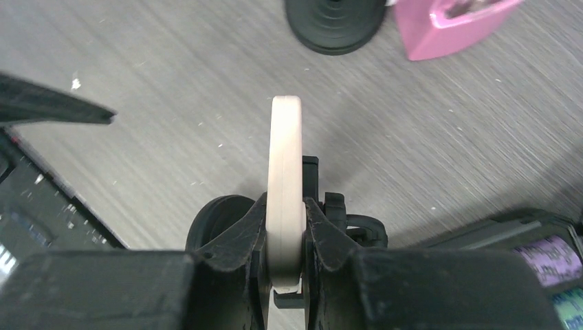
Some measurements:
The camera depth at pixel <121, 111> is 35.7 cm.
The camera depth at pixel <397, 25> is 32.3 cm.
The camera depth at pixel <262, 202> is 12.7 cm.
The camera depth at pixel <437, 162> is 32.6 cm.
The camera depth at pixel <458, 154> is 32.3 cm.
The camera depth at pixel <336, 139> is 33.5 cm.
In camera coordinates, pixel <247, 124> has a depth of 34.4 cm.
The distance from pixel <336, 139> to pixel <121, 111> is 26.0 cm.
